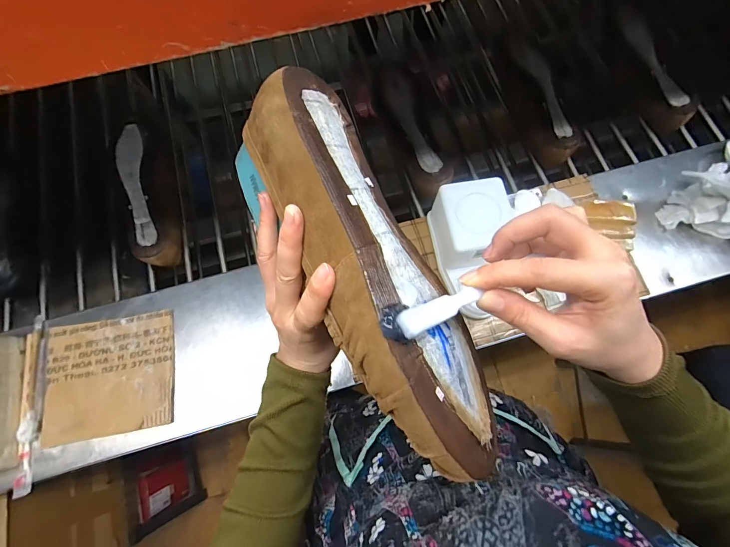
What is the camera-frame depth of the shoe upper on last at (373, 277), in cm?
24.4
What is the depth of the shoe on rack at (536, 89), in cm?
69.0
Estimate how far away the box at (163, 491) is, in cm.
102.4
